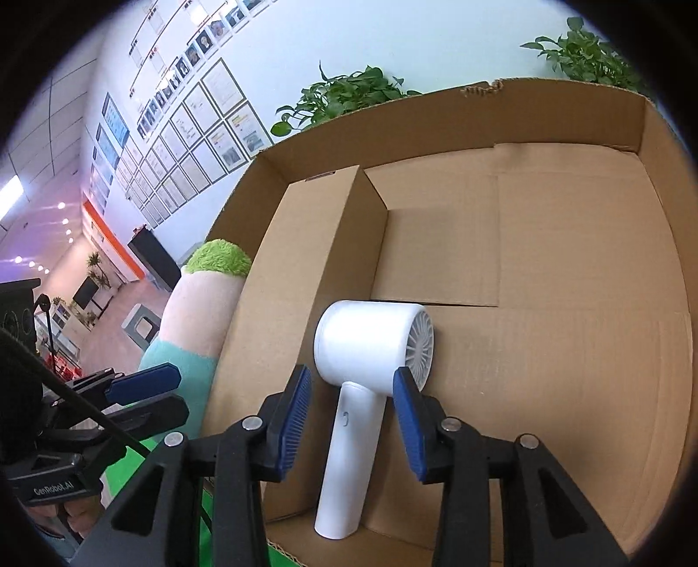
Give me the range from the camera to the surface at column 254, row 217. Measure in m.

I'd say 0.325 metres.

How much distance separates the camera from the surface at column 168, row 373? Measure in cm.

15.6 centimetres.

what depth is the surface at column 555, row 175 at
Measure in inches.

The surface at column 555, row 175 sits about 6.3 inches away.

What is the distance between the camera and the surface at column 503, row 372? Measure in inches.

Somewhere near 5.6 inches.

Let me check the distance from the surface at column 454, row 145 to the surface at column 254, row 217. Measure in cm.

It's about 26.1 centimetres.

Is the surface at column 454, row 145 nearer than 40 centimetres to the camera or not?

yep

